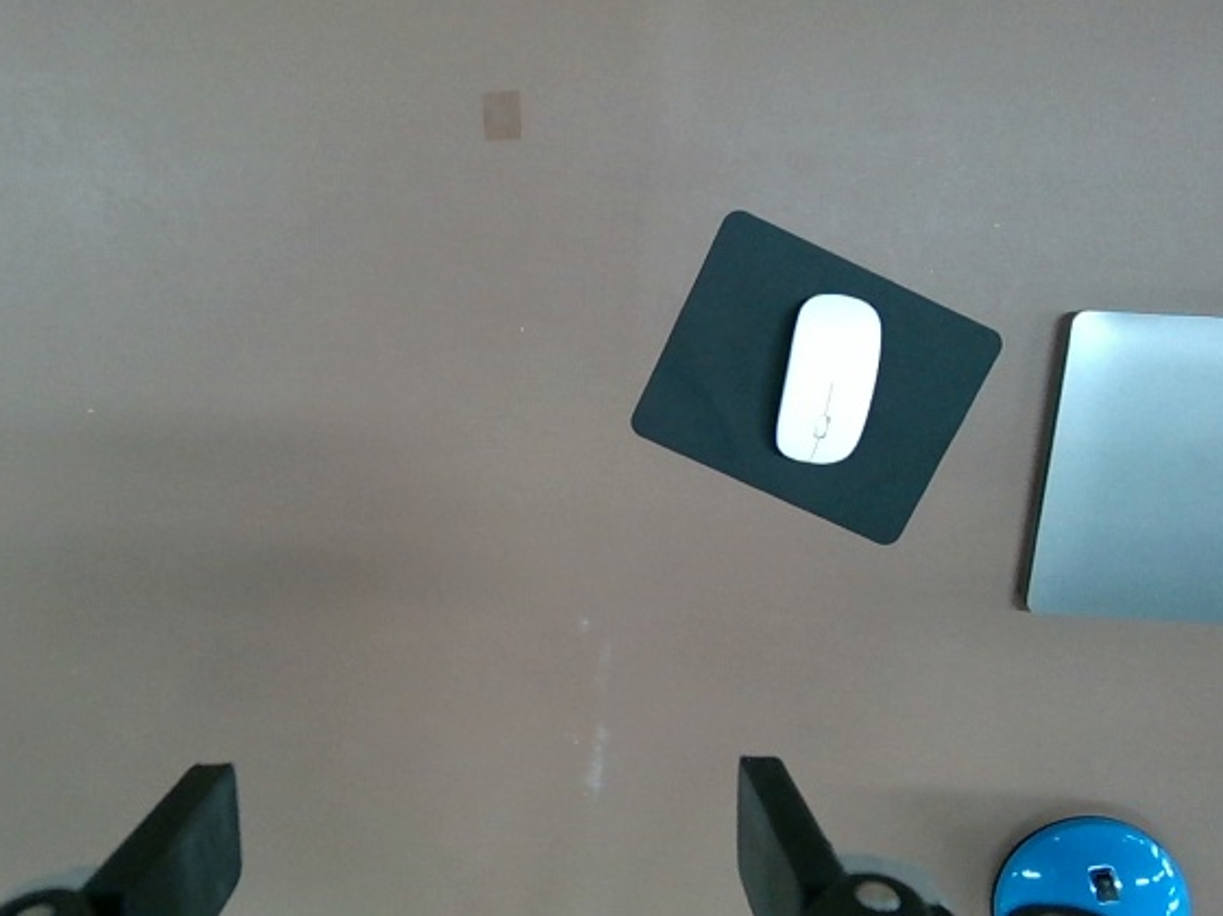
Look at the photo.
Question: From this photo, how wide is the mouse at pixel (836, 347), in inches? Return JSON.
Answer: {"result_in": 2.4}

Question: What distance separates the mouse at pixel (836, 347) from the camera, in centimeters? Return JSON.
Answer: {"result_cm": 55.8}

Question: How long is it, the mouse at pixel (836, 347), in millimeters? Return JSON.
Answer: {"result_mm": 113}

